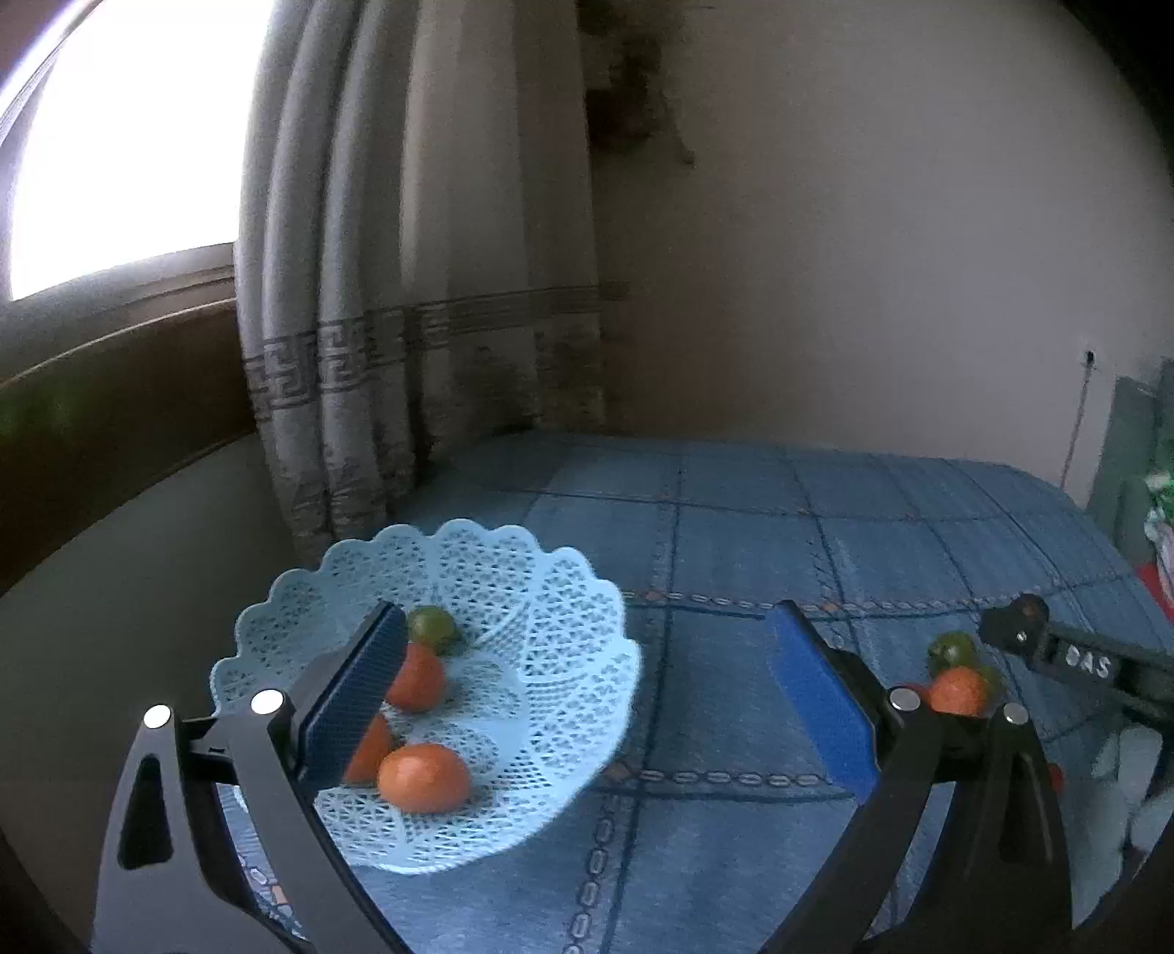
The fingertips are 11.5 cm off the table.
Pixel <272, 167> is 30.7 cm above the table.
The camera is 20.6 cm above the table.
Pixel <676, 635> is 0.0 cm above the table.
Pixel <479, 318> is 14.0 cm above the table.
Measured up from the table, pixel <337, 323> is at 18.4 cm.
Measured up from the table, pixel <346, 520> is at 4.2 cm.
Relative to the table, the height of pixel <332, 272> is 21.8 cm.
